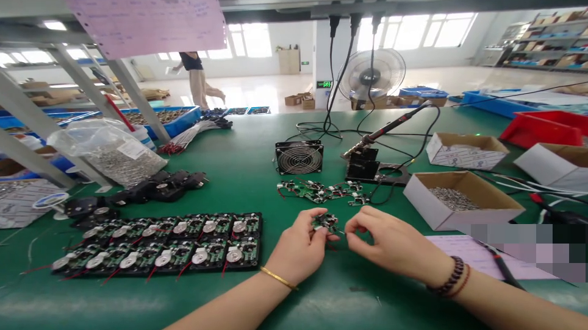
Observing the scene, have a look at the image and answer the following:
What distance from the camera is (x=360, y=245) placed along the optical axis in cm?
24.9

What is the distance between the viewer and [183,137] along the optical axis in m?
0.773

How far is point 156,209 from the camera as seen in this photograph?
17.71 inches

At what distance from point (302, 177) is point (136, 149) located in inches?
17.91

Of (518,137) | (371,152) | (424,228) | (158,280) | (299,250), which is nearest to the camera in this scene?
(299,250)

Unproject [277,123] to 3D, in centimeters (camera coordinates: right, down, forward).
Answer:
(-30.2, -102.0, 378.9)

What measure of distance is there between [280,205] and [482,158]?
1.797ft

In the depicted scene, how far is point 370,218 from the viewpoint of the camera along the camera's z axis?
10.35 inches

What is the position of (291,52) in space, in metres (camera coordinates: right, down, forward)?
(-0.070, -5.158, 7.258)

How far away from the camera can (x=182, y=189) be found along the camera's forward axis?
0.482 meters

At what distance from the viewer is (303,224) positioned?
271 mm

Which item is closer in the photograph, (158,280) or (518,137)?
(158,280)

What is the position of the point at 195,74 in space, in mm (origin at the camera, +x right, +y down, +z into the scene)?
(-1528, -1852, 3212)

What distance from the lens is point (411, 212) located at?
0.400m

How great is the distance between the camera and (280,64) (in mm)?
7774

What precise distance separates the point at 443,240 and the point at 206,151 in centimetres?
82.1

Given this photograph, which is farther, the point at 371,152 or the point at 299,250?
the point at 371,152

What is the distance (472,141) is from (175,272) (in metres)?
0.829

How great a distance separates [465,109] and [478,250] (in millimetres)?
1153

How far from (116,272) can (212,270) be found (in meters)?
0.146

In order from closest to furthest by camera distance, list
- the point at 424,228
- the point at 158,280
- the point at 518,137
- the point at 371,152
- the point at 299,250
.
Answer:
the point at 299,250 → the point at 158,280 → the point at 424,228 → the point at 371,152 → the point at 518,137

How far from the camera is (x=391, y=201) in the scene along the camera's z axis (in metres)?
0.428

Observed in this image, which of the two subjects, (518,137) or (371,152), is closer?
(371,152)
